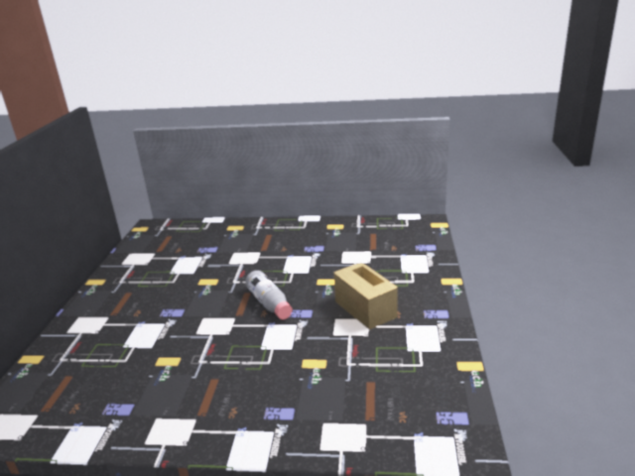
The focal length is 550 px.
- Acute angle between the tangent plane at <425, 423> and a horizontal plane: 0 deg
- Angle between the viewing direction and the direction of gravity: 62 deg
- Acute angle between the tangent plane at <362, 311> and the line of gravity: 0 deg
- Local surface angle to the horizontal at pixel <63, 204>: 90 deg
